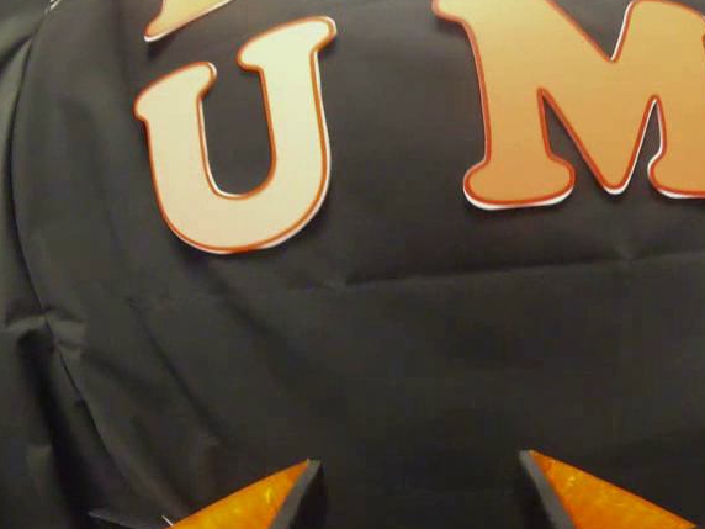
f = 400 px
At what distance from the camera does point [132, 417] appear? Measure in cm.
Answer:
58.8cm.
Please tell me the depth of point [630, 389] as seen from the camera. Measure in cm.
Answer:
39.0cm.
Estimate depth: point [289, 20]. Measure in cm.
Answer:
42.2cm.
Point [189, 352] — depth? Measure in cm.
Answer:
57.1cm.
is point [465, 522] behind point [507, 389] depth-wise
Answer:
Yes.
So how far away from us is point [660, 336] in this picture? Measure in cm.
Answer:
36.9cm.
